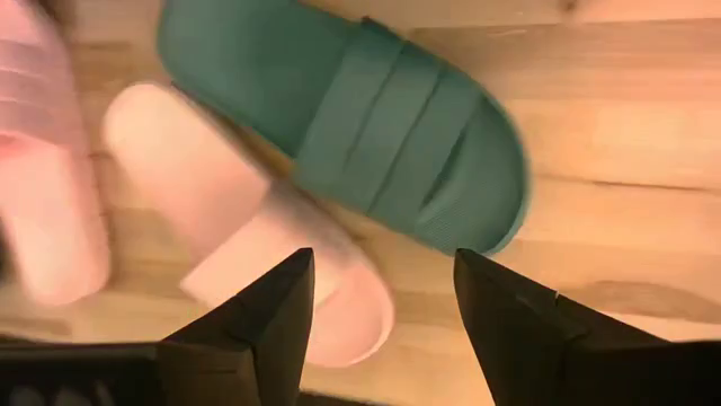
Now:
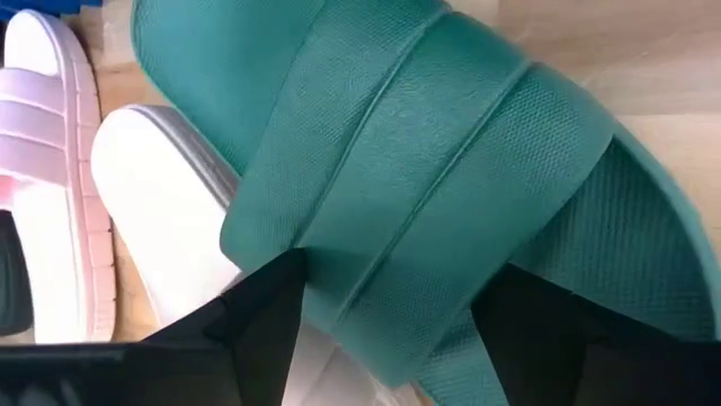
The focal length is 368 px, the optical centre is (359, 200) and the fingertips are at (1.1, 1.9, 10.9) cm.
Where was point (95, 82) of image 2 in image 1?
[68, 54]
